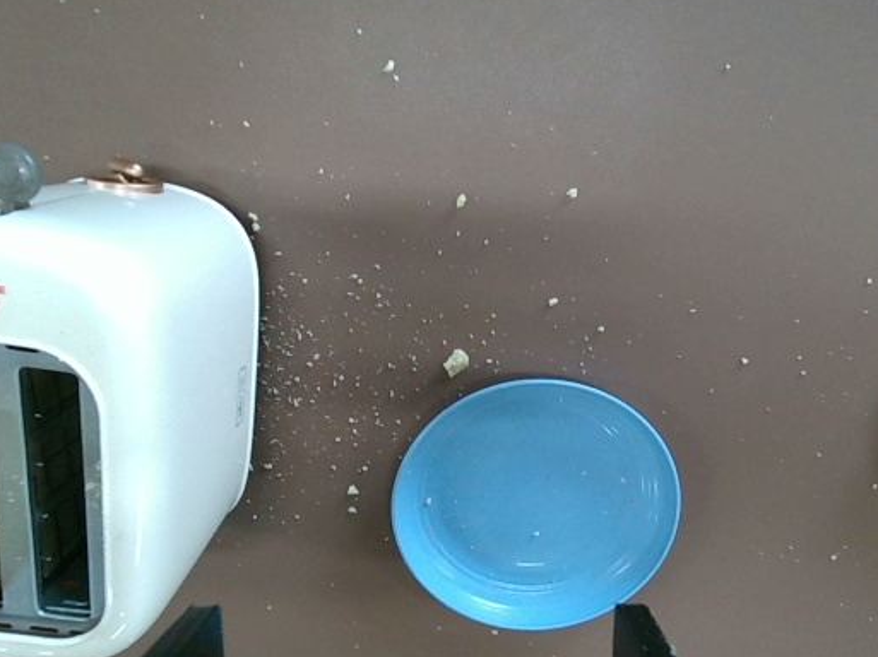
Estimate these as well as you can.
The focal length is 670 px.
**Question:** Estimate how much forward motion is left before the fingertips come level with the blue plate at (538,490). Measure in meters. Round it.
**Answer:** approximately 0.30 m

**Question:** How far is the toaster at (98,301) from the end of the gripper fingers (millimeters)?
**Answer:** approximately 193 mm

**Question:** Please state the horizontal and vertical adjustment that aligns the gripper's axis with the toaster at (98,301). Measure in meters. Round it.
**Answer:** left by 0.14 m, up by 0.08 m

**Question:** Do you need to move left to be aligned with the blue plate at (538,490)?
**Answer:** no

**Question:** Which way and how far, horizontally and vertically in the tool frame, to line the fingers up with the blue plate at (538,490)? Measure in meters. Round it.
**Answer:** right by 0.06 m, down by 0.05 m

